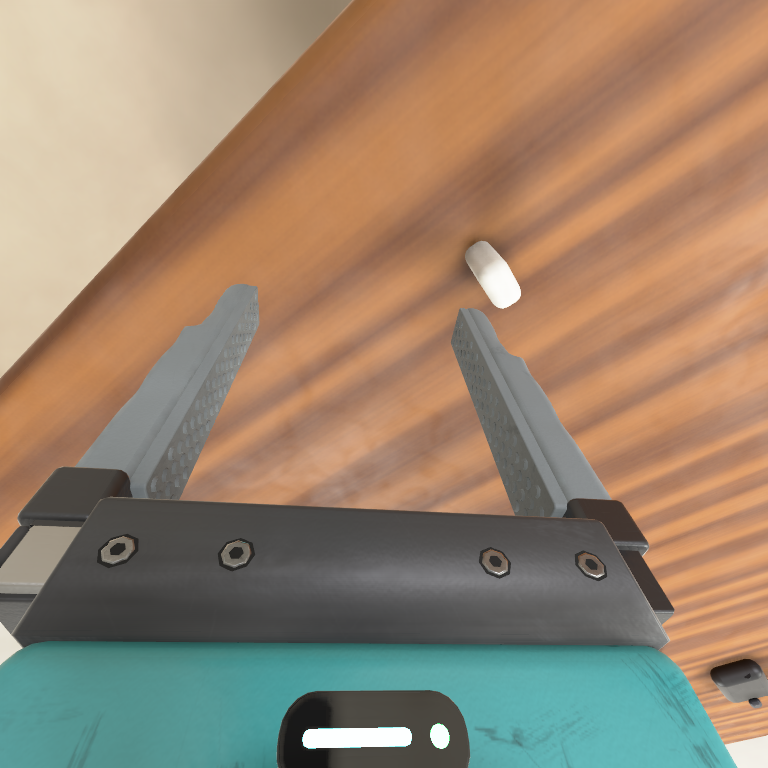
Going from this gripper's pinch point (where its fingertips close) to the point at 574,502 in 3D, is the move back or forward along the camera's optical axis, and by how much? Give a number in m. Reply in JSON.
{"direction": "back", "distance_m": 0.082}

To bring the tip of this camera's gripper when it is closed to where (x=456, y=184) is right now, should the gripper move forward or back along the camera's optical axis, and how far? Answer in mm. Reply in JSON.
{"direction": "forward", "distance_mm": 26}

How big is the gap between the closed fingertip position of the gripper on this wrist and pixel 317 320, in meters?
0.07

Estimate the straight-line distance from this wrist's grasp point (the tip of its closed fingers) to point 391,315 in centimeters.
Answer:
6.6

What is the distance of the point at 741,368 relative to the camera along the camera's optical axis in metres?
0.26

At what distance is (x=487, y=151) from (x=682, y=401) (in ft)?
0.72

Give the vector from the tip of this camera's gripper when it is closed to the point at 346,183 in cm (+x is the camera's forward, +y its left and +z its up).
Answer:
(2.3, 0.8, 6.6)

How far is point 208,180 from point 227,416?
14.2cm

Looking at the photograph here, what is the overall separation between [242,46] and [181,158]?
23.6cm

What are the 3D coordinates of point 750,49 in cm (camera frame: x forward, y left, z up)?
(16.7, -15.3, 13.9)

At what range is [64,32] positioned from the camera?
0.70m

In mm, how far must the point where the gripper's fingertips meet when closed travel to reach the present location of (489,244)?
82

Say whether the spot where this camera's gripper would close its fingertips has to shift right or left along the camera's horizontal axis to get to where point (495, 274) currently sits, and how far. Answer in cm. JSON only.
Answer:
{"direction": "right", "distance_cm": 6.0}

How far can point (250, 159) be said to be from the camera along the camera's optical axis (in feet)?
0.59

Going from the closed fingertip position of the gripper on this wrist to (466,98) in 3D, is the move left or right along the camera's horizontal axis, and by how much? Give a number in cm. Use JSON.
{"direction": "right", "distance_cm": 4.5}

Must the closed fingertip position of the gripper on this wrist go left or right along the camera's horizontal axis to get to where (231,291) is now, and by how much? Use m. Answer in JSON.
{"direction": "left", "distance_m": 0.046}

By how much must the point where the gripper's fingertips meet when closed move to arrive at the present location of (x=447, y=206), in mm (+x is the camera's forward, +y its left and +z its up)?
(31, -41, 59)

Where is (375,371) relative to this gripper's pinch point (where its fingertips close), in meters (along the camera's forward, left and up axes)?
(0.084, -0.005, -0.020)

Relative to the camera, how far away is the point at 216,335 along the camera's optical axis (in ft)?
0.40

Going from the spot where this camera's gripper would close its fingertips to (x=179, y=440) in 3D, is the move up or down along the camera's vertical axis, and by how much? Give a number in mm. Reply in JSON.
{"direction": "down", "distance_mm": 41}
